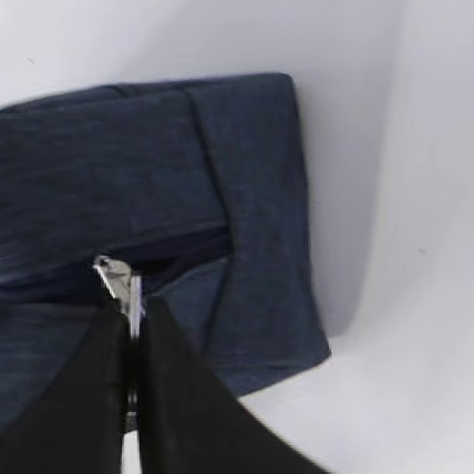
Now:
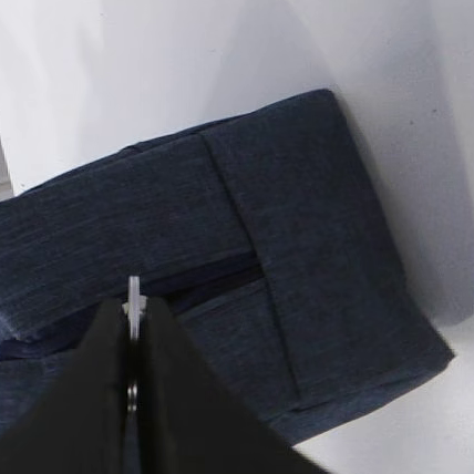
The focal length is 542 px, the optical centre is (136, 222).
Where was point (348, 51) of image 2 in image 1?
[310, 45]
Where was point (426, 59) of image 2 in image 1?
[384, 75]
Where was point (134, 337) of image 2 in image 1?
on the gripper
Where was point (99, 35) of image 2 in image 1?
out of view
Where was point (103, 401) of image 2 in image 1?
on the gripper
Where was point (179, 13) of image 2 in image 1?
out of view
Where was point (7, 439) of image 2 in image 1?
on the gripper
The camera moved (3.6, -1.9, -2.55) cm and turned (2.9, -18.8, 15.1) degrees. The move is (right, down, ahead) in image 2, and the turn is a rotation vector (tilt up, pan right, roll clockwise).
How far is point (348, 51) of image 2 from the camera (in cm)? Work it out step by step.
Same point in image 1: (310, 45)
Lens distortion: small
Corrected for the turn = (310, 45) rotated by (-2.9, 18.8, -15.1) degrees = (469, -21)
Parallax in x = 469 - 348 = 121 px
Pixels from centre = 469 - 136 = 333 px
Depth = (focal length · move right - pixels from centre · move ahead) / parallax = (542 · 3.6 - 333 · (-2.55)) / 121 = (1951.2 - (-849.15)) / 121 = 2800.35 / 121 = 23.1 cm
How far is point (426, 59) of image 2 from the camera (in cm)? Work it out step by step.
Same point in image 1: (384, 75)
Lens distortion: small
Corrected for the turn = (384, 75) rotated by (-2.9, 18.8, -15.1) degrees = (578, -24)
Parallax in x = 578 - 426 = 152 px
Pixels from centre = 578 - 136 = 442 px
Depth = (focal length · move right - pixels from centre · move ahead) / parallax = (542 · 3.6 - 442 · (-2.55)) / 152 = (1951.2 - (-1127.1)) / 152 = 3078.3 / 152 = 20.3 cm
